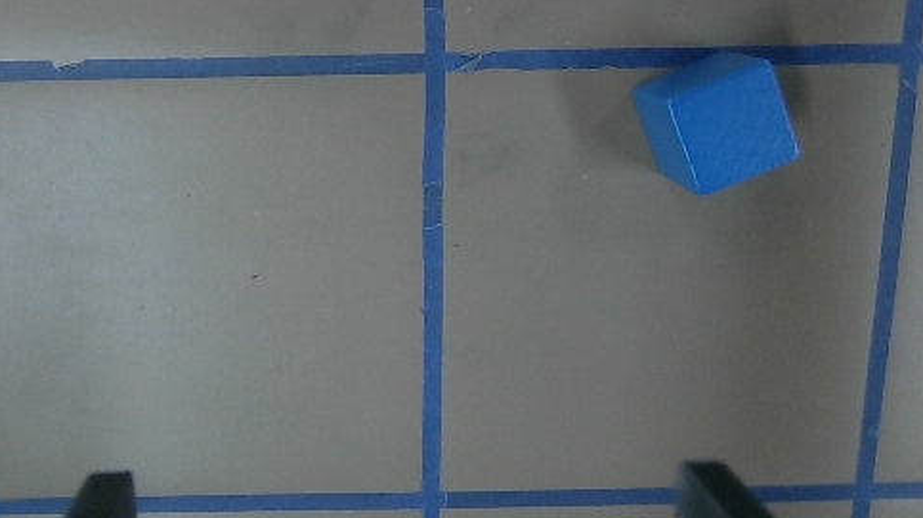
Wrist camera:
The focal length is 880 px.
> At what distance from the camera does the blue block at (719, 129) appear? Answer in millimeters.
395mm
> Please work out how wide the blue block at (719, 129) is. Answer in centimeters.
6.1cm
